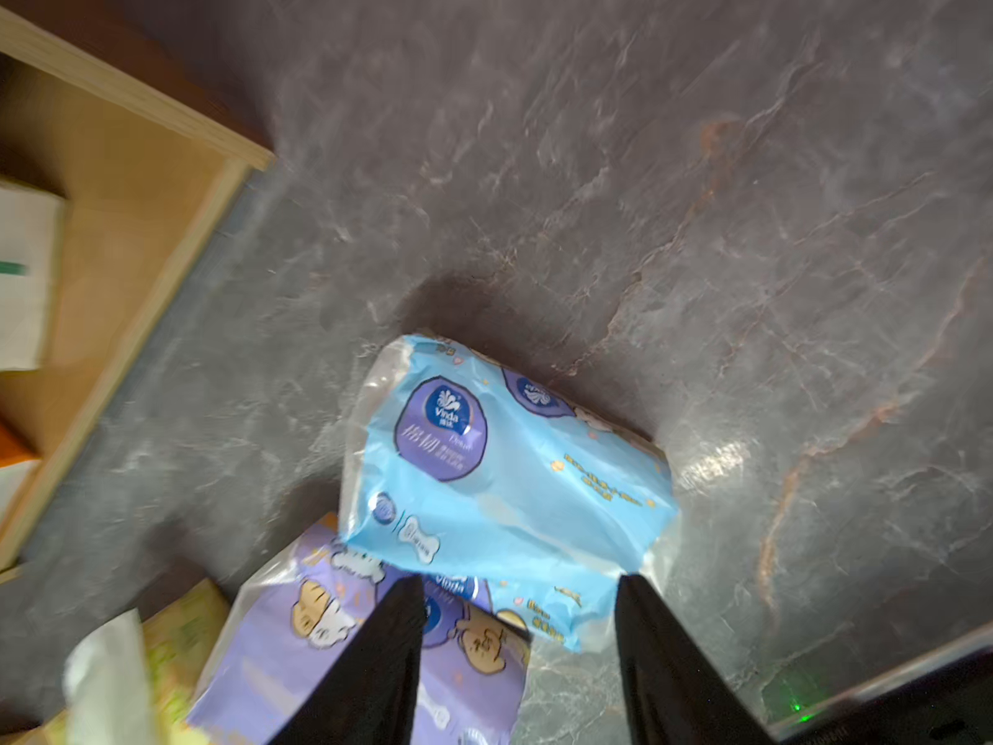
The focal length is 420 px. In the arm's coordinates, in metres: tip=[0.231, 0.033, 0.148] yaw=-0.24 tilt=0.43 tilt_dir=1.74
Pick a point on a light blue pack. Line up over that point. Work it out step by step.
Light blue pack: at (498, 487)
Where the gripper would land: (553, 475)
Gap right in the picture ≈ -0.023 m
Gap up in the picture ≈ -0.004 m
Picture right, in the arm's axes = (cos(yaw), sin(yaw)) = (cos(-0.24), sin(-0.24)) = (0.971, -0.238)
Picture up, in the arm's axes = (-sin(yaw), cos(yaw)) = (0.238, 0.971)
Move = gap right × picture right + gap up × picture up = -0.023 × (0.971, -0.238) + (-0.004) × (0.238, 0.971) = (-0.023, 0.002) m
New position = tip + move = (0.231, 0.033) + (-0.023, 0.002) = (0.208, 0.035) m
Distance to move = √((-0.023)² + 0.002²) = 0.023 m
Lined up already (within 0.02 m)? 0.023 ≥ 0.02, so no
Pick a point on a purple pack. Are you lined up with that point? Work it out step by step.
Purple pack: at (304, 606)
Where the gripper would land: (553, 475)
Gap right in the picture ≈ -0.120 m
Gap up in the picture ≈ -0.068 m
Picture right, in the arm's axes = (cos(yaw), sin(yaw)) = (cos(-0.24), sin(-0.24)) = (0.971, -0.238)
Picture up, in the arm's axes = (-sin(yaw), cos(yaw)) = (0.238, 0.971)
Move = gap right × picture right + gap up × picture up = -0.120 × (0.971, -0.238) + (-0.068) × (0.238, 0.971) = (-0.133, -0.037) m
New position = tip + move = (0.231, 0.033) + (-0.133, -0.037) = (0.098, -0.004) m
Distance to move = √((-0.133)² + (-0.037)²) = 0.138 m
Lined up (within 0.02 m)? 0.138 ≥ 0.02, so no
